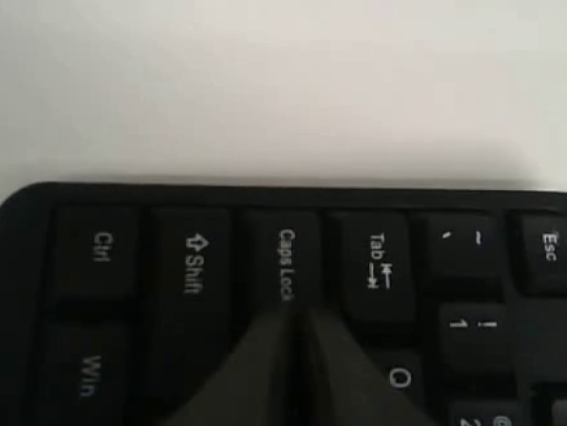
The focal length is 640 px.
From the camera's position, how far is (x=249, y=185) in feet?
0.46

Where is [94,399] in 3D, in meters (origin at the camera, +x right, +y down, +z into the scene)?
(-0.035, 0.034, 0.119)

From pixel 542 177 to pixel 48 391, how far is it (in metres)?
0.13

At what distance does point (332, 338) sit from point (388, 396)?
0.060 ft

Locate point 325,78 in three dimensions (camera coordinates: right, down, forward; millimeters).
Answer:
(11, -35, 167)

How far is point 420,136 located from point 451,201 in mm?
29

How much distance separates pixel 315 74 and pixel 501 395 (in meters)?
0.09

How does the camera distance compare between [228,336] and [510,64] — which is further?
[510,64]

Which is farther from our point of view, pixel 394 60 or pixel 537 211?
pixel 394 60

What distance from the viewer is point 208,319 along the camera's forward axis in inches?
4.94

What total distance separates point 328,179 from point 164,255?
4.9cm

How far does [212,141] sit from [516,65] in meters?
0.09

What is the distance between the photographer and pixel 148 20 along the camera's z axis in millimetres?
166

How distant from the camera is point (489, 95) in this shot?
6.76 inches

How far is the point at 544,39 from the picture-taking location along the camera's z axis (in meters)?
0.18

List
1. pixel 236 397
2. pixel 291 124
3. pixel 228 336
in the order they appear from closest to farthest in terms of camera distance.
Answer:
pixel 236 397 < pixel 228 336 < pixel 291 124

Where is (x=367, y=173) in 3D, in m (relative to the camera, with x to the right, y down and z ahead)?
(0.021, -0.010, 0.160)

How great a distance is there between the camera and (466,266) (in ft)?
0.44

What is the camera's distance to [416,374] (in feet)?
0.41

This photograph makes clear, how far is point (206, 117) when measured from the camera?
0.523 ft

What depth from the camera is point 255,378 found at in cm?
8.6

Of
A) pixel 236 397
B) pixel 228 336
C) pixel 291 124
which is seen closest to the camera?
pixel 236 397
